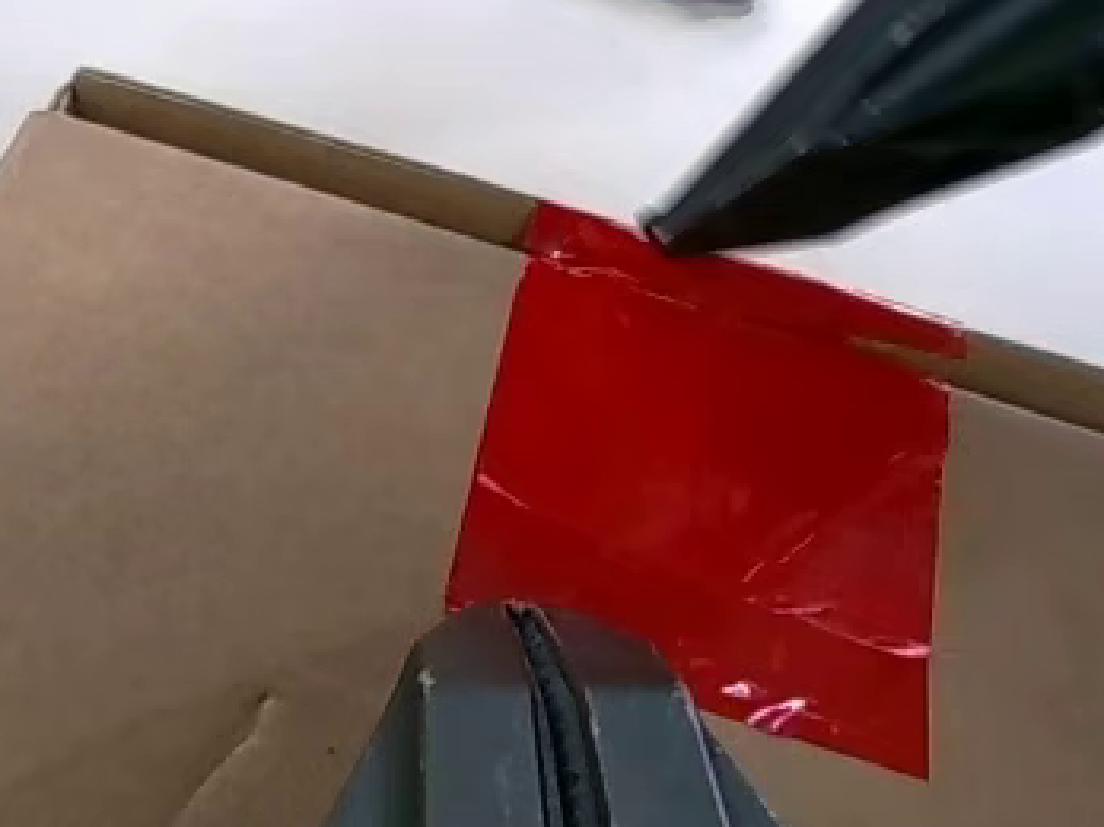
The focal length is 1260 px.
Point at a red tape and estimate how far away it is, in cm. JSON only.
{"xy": [707, 475], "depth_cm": 12.0}
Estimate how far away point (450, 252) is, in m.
0.128
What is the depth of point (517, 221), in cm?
13.6
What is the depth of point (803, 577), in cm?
11.7
